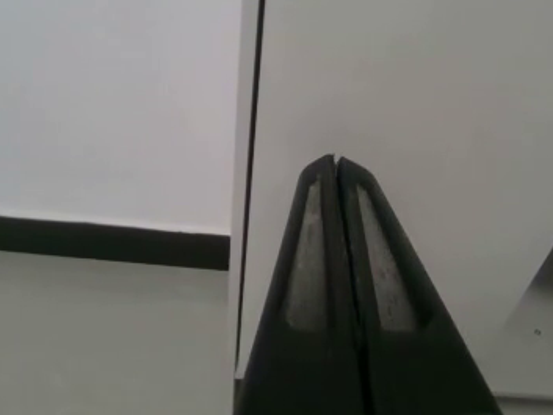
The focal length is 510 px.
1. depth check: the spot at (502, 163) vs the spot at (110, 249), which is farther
The spot at (110, 249)
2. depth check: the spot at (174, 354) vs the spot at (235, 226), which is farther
The spot at (174, 354)
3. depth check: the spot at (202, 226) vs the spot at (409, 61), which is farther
The spot at (202, 226)
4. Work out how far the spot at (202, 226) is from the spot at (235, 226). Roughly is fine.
37 centimetres
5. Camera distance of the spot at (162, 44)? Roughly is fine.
53 centimetres
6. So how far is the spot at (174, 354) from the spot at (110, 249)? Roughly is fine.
18 centimetres
